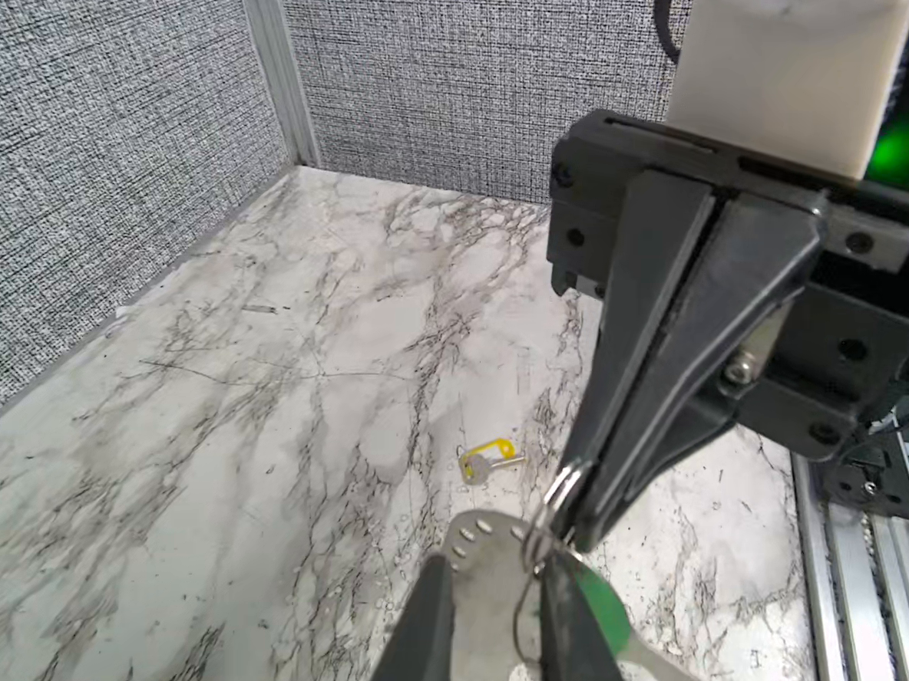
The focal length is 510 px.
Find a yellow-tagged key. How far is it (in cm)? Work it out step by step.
Position in the image: (490, 455)
Edges: (462, 475), (513, 445)
Apparent size = √((513 − 462)² + (475 − 445)²) = 59 px
Actual size ≈ 5.0 cm
Depth = focal length × actual size ÷ apparent size = 510 × 5.0 ÷ 59 = 43.2 cm
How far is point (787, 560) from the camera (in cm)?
37.9
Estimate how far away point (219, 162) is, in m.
0.739
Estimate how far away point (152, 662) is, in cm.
34.1
